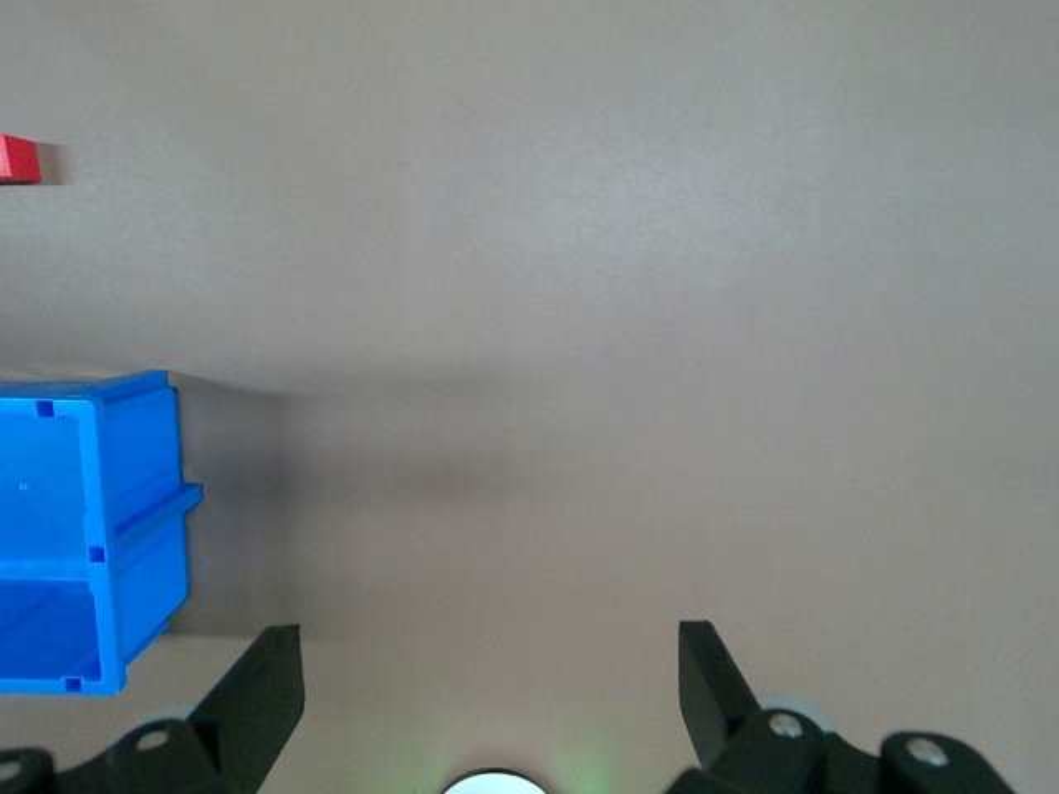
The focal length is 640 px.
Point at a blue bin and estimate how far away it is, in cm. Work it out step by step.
Pixel: (96, 500)
Opposite edges: (100, 382), (100, 693)
Span in pixels = 693 - 382 = 311 px
Real span ~ 25.2 cm
Distance = focal length * real span / span in pixels = 640 * 25.2 / 311 = 51.9 cm
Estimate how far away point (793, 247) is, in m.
0.600
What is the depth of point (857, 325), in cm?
61.3
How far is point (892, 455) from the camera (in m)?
0.638
